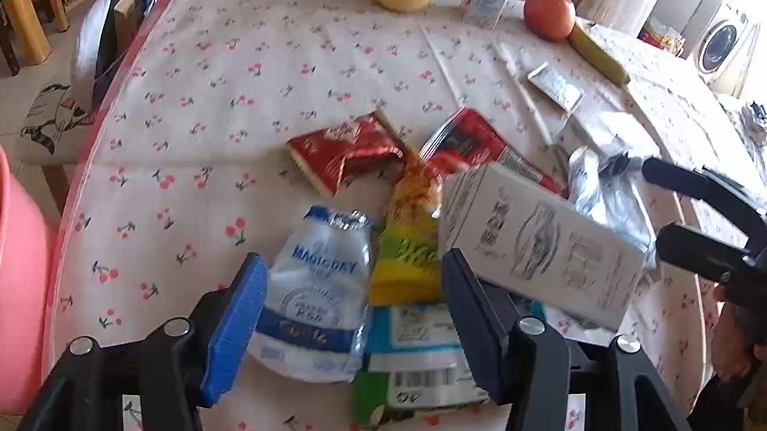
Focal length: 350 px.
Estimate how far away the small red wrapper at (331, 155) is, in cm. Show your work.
Physical span ≈ 6.3 cm
Opposite edges: (302, 171), (384, 129)
Span in pixels = √((384 - 302)² + (171 - 129)²) = 92 px
Depth = focal length · physical span / span in pixels = 350 · 6.3 / 92 = 24.0 cm
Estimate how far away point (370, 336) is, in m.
0.163
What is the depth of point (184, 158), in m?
0.224
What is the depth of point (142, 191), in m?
0.204
